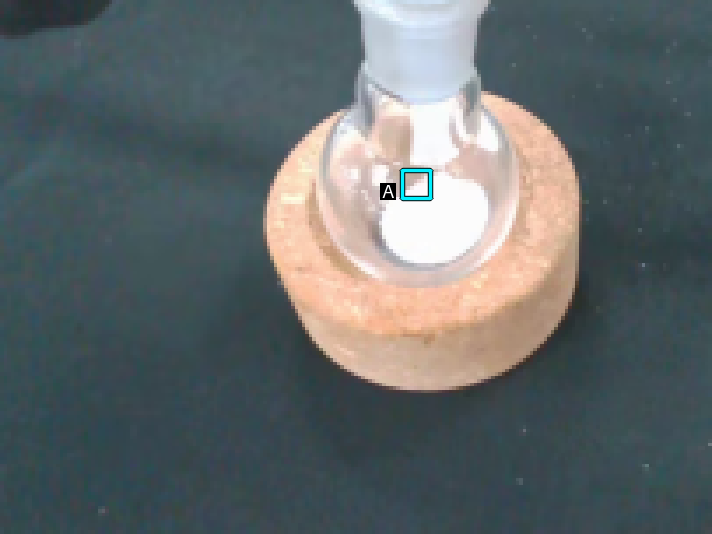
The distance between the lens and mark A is 18.6 centimeters.
